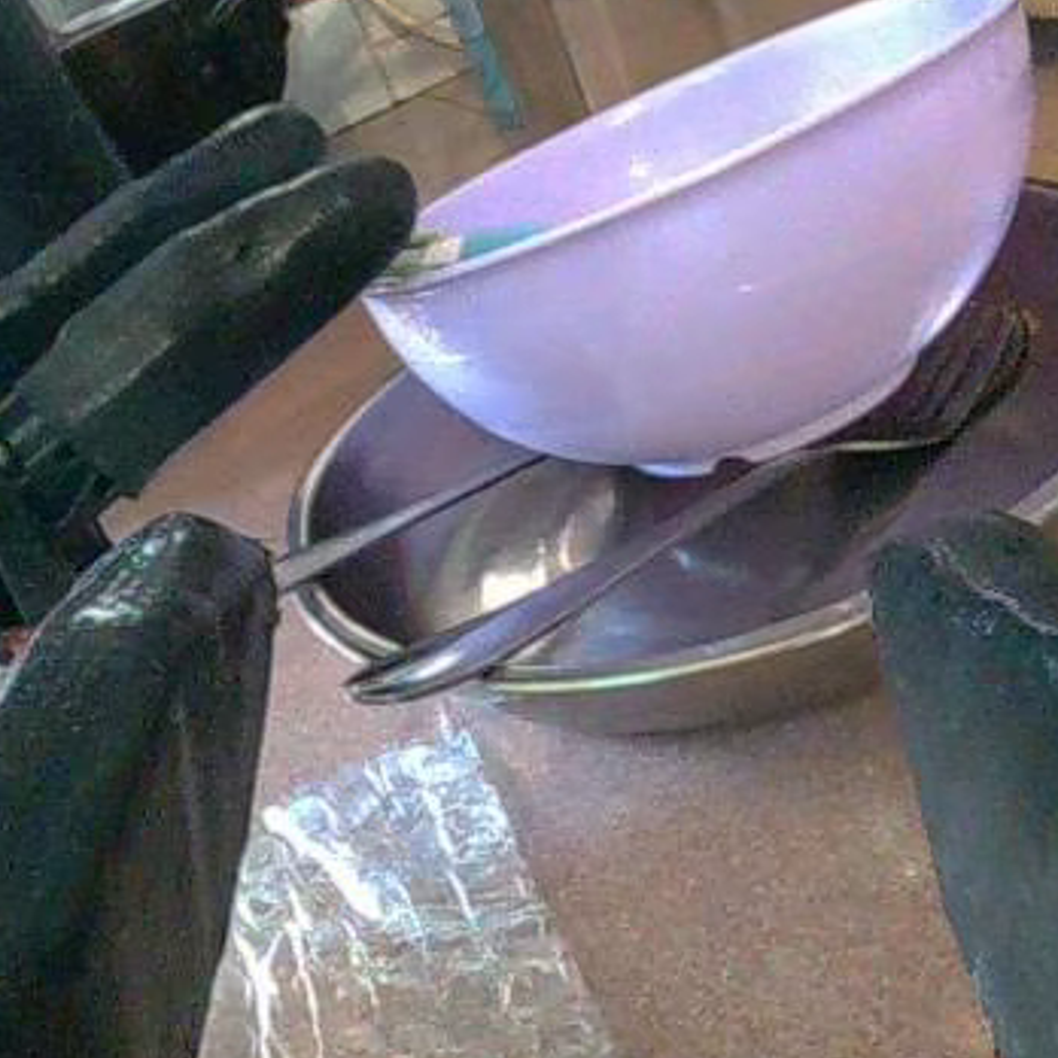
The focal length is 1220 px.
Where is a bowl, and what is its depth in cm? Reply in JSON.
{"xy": [737, 259], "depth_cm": 19.2}
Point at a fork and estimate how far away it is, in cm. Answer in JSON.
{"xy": [965, 369], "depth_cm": 25.5}
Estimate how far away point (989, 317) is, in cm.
26.1
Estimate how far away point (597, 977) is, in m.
0.17
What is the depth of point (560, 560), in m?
0.26
